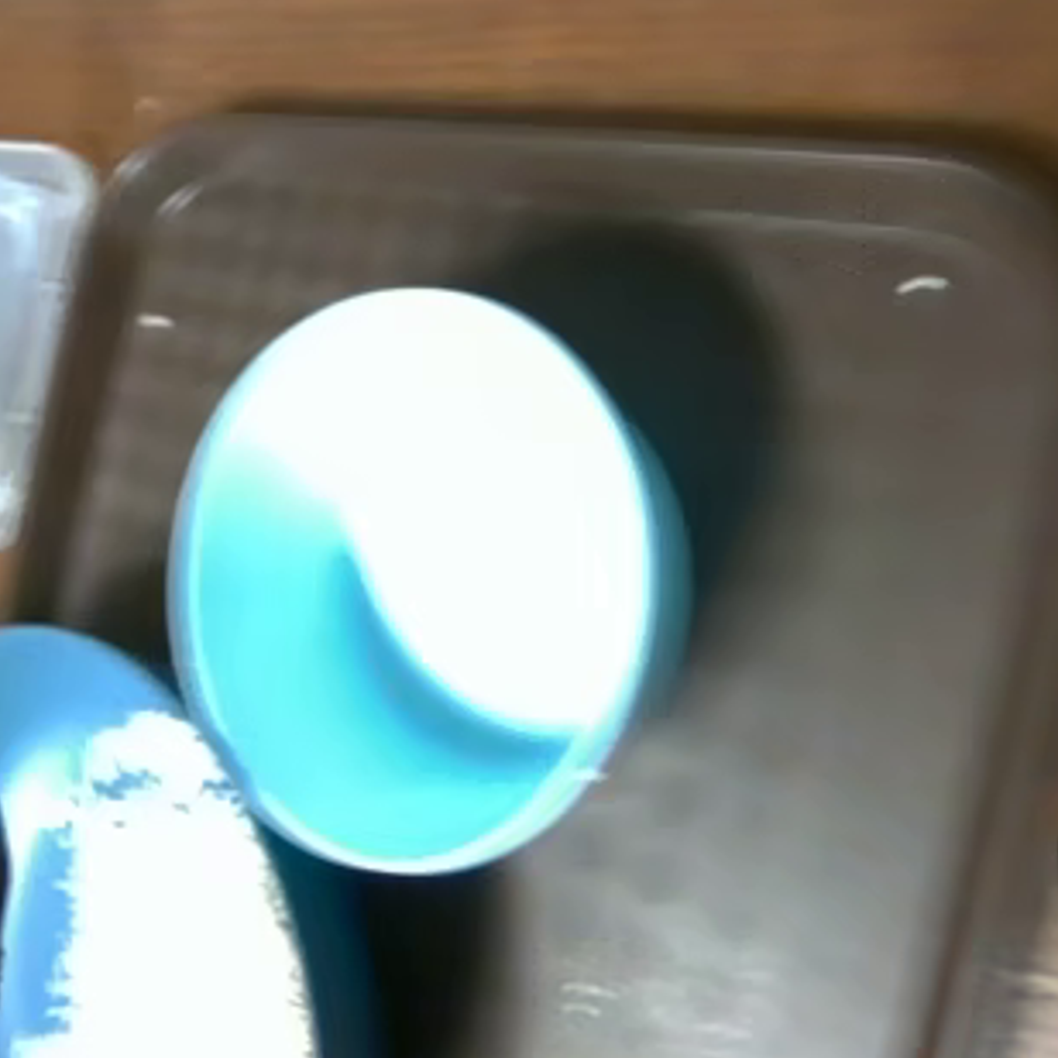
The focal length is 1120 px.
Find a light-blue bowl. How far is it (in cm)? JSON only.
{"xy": [431, 589], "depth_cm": 28.1}
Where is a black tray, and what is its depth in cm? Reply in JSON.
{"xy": [843, 314], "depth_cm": 23.6}
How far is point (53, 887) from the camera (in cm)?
33.7
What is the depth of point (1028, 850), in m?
0.209
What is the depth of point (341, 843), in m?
0.229
